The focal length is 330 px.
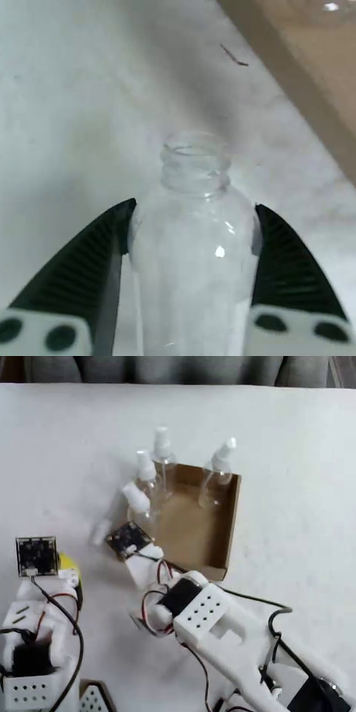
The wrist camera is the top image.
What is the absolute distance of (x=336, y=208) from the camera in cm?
15.6

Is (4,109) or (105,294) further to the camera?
(4,109)

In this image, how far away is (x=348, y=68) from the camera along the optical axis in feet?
0.469

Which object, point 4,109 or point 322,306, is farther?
point 4,109

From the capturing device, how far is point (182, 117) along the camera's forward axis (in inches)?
6.07

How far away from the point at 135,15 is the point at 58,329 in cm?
12.9

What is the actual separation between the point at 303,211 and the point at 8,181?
0.145 meters

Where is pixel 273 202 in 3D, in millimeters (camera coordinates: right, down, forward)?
(45, 12, 157)

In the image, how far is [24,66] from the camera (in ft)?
0.511

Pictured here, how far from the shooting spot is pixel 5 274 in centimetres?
17.6

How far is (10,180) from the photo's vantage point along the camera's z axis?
0.549ft

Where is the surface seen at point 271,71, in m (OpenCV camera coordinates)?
(0.041, -0.046, 0.147)

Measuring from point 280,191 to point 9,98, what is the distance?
13.6 centimetres

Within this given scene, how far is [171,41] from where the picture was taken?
149mm

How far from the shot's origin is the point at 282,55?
0.473 feet

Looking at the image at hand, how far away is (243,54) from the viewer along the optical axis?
0.147m

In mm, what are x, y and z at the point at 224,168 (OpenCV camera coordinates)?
(21, -4, 155)

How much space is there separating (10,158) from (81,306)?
106 mm

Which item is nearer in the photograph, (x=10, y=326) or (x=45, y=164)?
(x=10, y=326)

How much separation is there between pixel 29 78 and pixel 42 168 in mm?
43

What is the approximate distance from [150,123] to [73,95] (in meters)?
0.038
